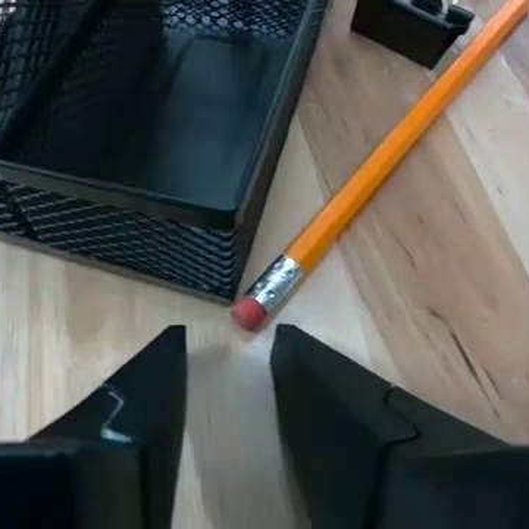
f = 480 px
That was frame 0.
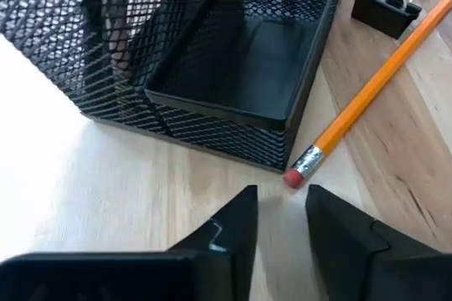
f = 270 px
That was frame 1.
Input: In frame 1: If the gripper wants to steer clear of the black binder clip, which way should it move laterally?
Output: left
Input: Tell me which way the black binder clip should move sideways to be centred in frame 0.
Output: left
